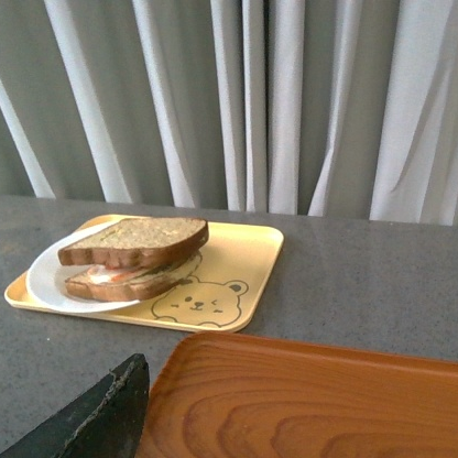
Wrist camera up/down from the gripper axis toward the wooden tray at x=268, y=432: Down.
remaining fingertip advance to the wooden tray at x=268, y=432: 17 cm.
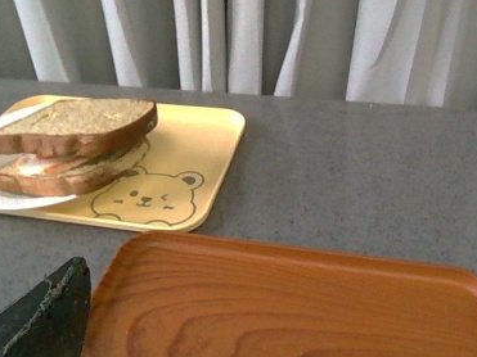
Wrist camera up/down from the gripper axis toward the wooden tray at x=229, y=348: Down.
remaining fingertip advance to the wooden tray at x=229, y=348: 17 cm.
